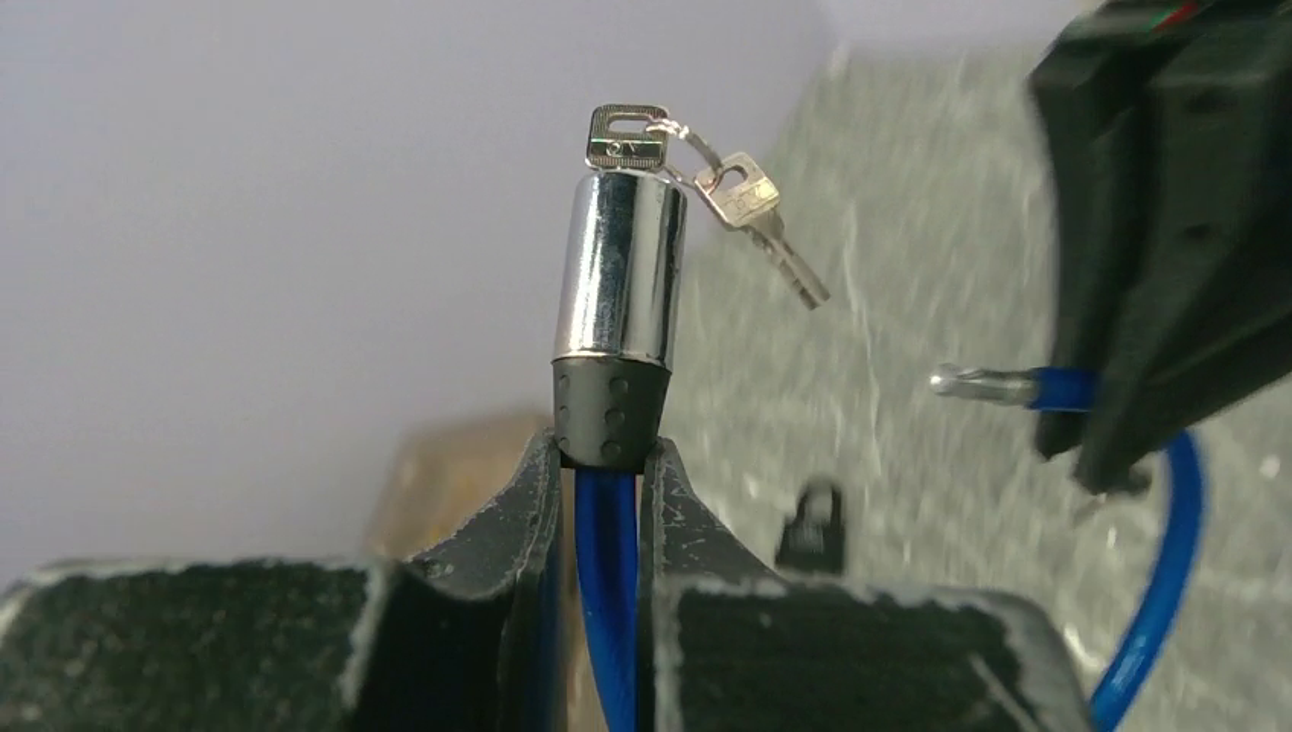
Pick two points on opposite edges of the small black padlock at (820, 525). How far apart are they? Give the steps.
Physical span ≈ 4.9 cm
Opposite edges: (786, 523), (844, 527)
Span in the image = √((844 − 786)² + (527 − 523)²) = 58 px
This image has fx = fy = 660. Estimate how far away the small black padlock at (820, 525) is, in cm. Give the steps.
Depth = focal length × physical span / span in the image = 660 × 4.9 / 58 = 55.8 cm
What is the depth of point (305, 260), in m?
0.61
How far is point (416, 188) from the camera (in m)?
0.66
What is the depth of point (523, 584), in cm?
6.9
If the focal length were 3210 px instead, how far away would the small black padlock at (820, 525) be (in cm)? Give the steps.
Depth = focal length × physical span / span in the image = 3210 × 4.9 / 58 = 271.2 cm
